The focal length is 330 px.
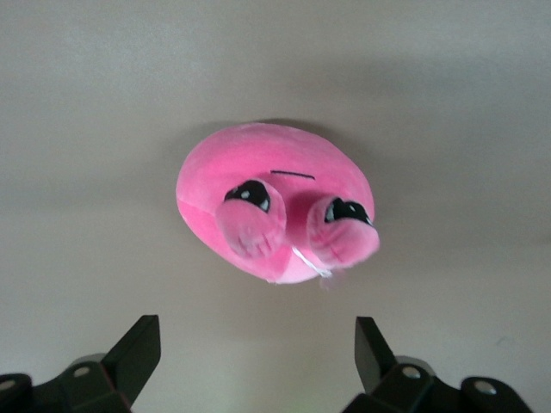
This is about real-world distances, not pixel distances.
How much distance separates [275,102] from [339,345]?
14.33 inches

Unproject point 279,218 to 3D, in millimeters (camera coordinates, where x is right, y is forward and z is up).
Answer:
(1, 220, -5)

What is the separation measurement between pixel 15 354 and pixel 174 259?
303mm

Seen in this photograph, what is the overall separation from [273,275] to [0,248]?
1.226ft

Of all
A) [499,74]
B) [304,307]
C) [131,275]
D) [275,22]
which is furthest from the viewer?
[304,307]

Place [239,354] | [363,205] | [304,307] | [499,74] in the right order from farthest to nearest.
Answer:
[239,354] → [304,307] → [499,74] → [363,205]

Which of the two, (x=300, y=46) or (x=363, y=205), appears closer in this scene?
(x=363, y=205)

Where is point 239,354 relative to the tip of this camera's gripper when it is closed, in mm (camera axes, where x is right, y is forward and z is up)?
(-48, 341, -158)

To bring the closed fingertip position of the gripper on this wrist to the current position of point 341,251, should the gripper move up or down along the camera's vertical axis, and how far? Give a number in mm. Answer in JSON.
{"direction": "up", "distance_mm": 36}

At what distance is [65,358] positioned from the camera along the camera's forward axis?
1.638 feet

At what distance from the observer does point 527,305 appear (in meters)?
0.481

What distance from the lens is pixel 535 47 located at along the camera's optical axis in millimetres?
342

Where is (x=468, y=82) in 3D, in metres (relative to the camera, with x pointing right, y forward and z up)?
(0.204, 0.354, 0.137)

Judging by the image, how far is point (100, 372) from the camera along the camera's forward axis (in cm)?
10.5

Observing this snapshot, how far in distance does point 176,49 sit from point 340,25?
0.165 metres

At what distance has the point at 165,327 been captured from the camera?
0.480 meters

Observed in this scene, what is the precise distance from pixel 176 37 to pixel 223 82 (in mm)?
61

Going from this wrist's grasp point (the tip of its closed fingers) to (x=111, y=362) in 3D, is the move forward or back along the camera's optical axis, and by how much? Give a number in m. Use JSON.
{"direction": "back", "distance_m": 0.049}

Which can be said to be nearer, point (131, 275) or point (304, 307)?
point (131, 275)

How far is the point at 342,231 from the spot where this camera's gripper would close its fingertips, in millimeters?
87

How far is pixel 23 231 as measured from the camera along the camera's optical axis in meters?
0.411

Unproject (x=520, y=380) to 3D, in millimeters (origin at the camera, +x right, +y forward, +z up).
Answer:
(398, 545, -281)

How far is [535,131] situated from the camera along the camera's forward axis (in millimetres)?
378

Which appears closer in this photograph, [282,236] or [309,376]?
[282,236]

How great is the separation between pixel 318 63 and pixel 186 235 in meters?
0.253

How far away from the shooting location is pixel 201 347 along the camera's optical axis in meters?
0.497

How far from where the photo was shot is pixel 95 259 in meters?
0.430
